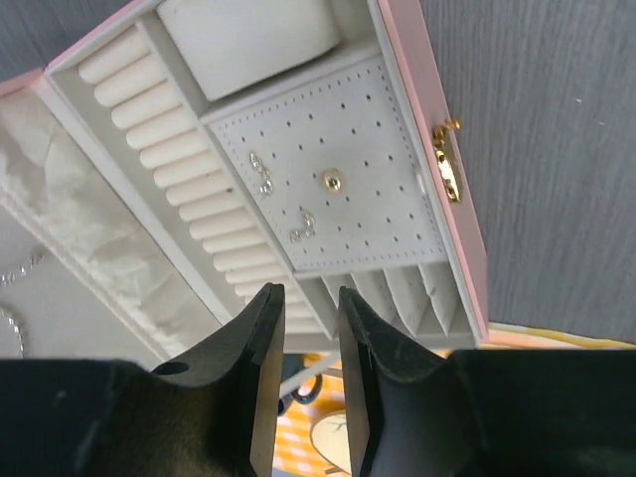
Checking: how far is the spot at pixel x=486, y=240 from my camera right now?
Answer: 10.9 in
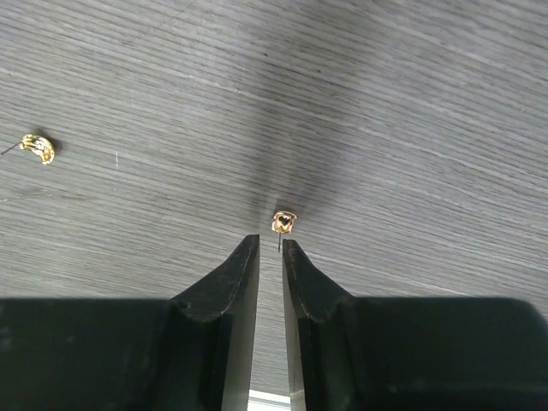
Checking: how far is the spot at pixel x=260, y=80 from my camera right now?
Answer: 4.6 in
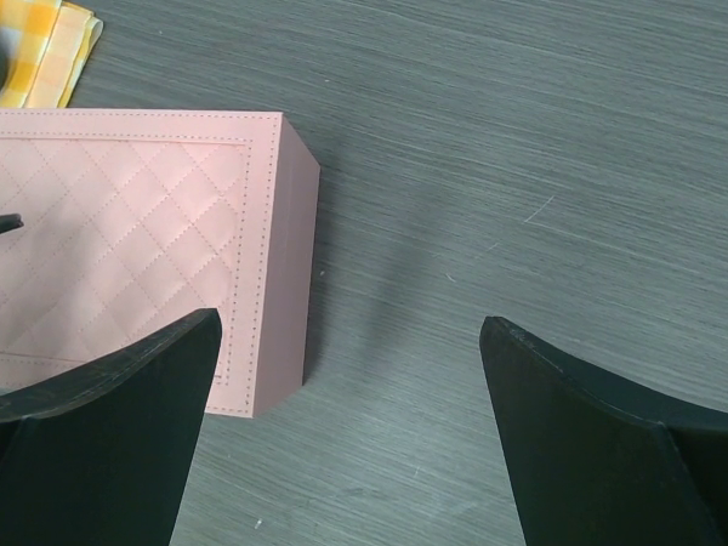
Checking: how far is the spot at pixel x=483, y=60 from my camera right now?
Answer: 14.2 in
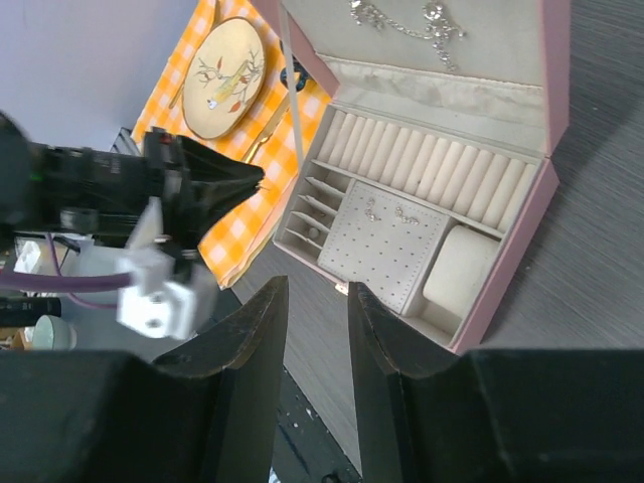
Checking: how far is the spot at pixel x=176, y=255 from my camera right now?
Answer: 8.3 in
